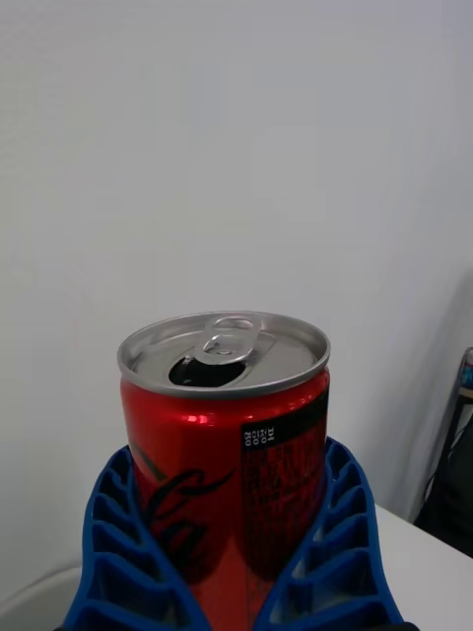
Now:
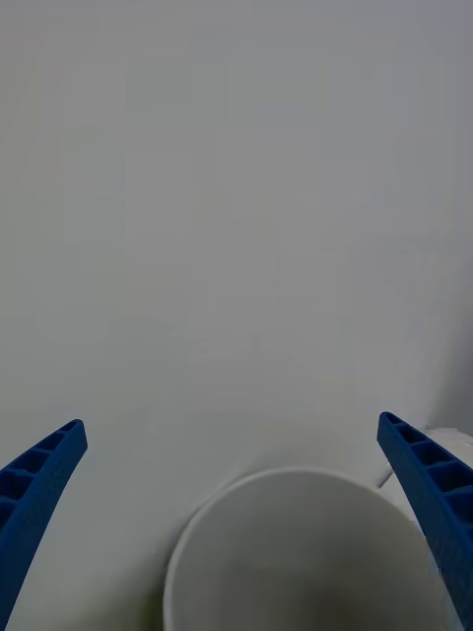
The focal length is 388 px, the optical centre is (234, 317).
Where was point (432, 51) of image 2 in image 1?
[366, 52]
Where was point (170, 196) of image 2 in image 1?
out of view
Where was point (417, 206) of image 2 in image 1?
[335, 231]
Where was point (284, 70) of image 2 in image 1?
out of view
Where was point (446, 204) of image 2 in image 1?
[367, 239]
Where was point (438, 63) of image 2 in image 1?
[371, 70]
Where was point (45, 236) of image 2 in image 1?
out of view
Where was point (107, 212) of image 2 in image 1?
out of view
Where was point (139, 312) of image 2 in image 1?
out of view
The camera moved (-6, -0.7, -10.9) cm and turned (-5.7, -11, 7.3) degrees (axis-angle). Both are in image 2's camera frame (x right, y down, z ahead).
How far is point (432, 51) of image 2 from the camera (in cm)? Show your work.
Match in image 1: (366, 52)
Lens distortion: small
With the camera's turn undone = (366, 52) rotated by (5.7, 11, -7.3) degrees = (427, -59)
Parallax in y = -59 - 51 = -110 px
Pixels from centre = -59 - 317 = -376 px
Depth = (focal length * move down - pixels from centre * move ahead) / parallax = (388 * (-0.7) - (-376) * (-10.9)) / (-110) = (-271.6 - 4098.4) / (-110) = -4370 / (-110) = 39.7 cm
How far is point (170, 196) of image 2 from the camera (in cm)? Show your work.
Match in image 1: out of view, so can't triangulate
Depth by eye ≈ 24.2 cm
